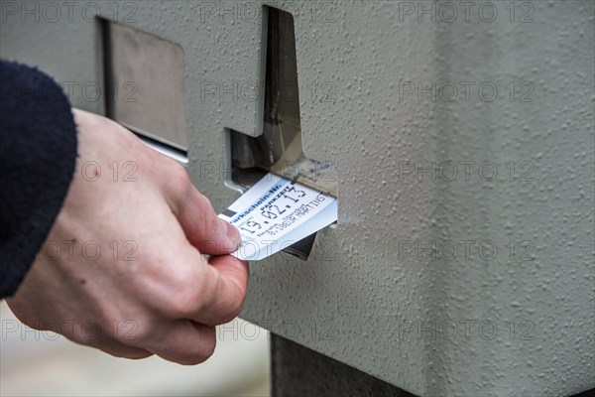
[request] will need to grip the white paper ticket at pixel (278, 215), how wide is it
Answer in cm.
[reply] about 5.2 centimetres
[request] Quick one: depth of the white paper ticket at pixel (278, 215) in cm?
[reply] about 83.5 centimetres
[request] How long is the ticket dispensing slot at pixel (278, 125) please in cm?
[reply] about 12.5 centimetres
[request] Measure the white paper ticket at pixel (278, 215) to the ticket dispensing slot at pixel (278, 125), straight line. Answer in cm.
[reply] about 5.1 centimetres
